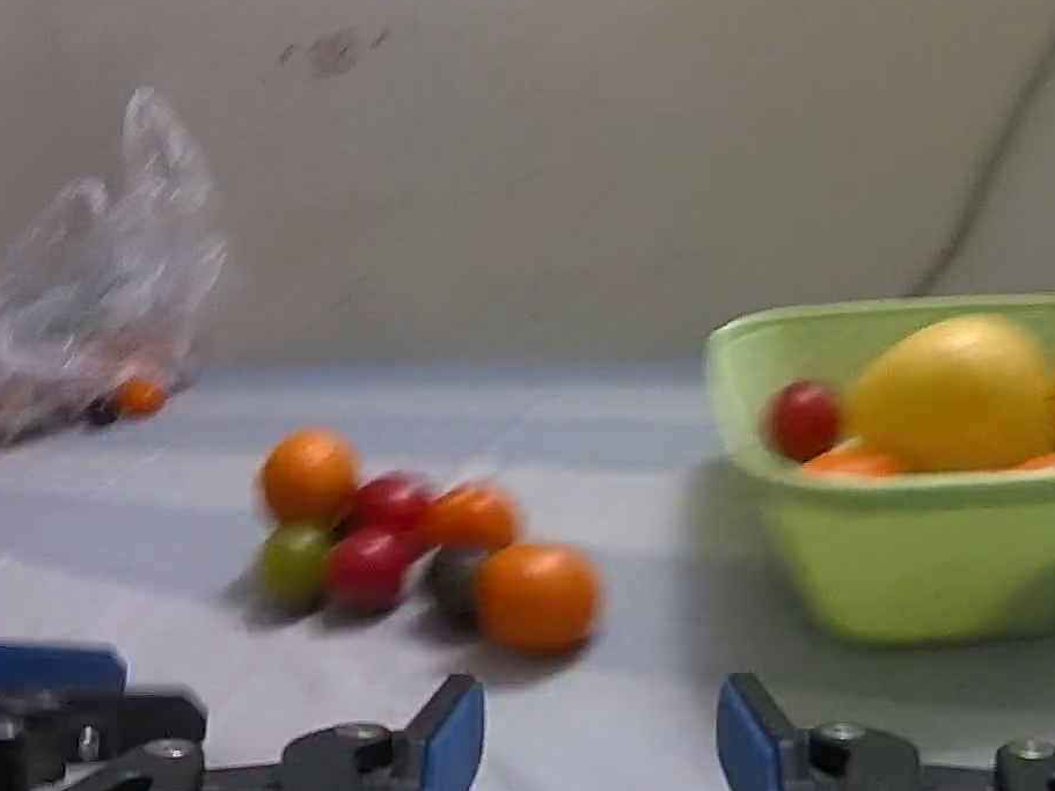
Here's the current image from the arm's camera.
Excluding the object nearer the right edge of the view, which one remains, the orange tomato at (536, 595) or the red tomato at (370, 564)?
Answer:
the red tomato
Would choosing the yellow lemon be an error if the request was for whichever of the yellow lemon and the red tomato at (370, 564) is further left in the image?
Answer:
yes
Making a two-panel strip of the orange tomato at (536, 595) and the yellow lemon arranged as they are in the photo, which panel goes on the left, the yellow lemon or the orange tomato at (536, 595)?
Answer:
the orange tomato
